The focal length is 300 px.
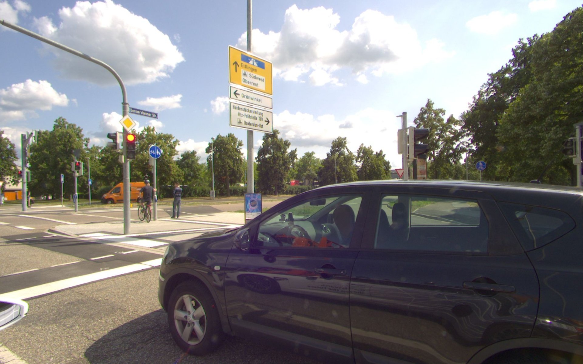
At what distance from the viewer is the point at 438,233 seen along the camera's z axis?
10.1 feet

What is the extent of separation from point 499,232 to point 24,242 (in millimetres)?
11175

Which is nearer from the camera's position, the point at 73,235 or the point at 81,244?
the point at 81,244

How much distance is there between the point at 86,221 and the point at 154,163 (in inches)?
1103

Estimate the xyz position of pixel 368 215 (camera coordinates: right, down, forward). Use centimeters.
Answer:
(53, 19, 205)

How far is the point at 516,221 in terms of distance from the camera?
1.66m

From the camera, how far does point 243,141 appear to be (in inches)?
1891

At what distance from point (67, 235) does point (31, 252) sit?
2784mm

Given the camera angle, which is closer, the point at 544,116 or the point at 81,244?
the point at 81,244

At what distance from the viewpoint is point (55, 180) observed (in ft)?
153

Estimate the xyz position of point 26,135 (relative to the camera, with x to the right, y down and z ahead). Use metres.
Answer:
(-21.95, -4.12, 24.63)

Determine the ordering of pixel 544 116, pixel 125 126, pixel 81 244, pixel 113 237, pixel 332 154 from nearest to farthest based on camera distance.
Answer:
pixel 81 244, pixel 113 237, pixel 125 126, pixel 544 116, pixel 332 154

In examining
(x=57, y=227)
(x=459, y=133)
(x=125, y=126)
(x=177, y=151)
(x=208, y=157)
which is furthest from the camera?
(x=208, y=157)

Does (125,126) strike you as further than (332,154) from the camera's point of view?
No

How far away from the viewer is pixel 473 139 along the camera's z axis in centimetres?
3082

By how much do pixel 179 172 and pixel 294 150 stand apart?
20019 millimetres

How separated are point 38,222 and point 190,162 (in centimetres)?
3466

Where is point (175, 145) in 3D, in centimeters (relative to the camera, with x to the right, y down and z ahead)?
(-1644, -575, 4219)

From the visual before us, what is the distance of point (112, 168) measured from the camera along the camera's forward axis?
49.9 metres

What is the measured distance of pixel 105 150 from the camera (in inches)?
2234

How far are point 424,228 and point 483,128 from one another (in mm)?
33799

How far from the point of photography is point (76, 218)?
14.8m

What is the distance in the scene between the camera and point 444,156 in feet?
111
